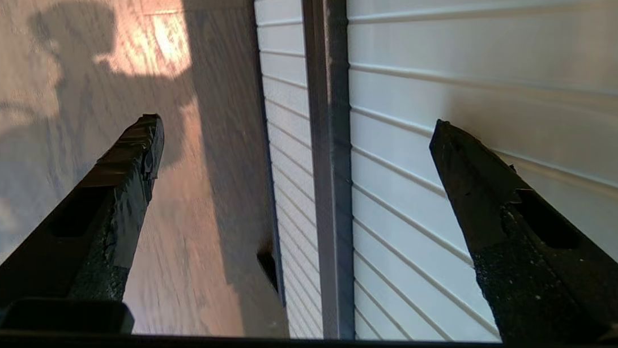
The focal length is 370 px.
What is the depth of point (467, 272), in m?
0.13
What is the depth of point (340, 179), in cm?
21.1
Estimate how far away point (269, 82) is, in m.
0.32
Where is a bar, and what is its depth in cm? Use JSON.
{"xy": [329, 114], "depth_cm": 20.0}
